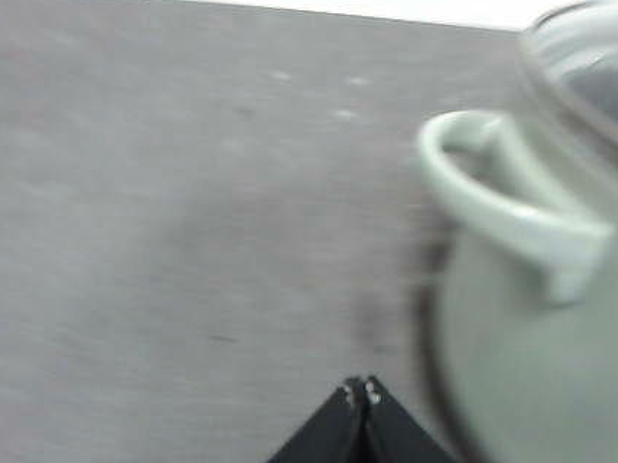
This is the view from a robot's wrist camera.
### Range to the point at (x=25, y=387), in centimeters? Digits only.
27.1

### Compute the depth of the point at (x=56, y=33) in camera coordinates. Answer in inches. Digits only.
24.2

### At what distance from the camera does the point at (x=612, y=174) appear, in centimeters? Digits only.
16.7

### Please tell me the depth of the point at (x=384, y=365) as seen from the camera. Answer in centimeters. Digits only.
29.6

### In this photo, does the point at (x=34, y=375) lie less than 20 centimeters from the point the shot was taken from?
No.

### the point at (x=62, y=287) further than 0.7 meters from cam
No.

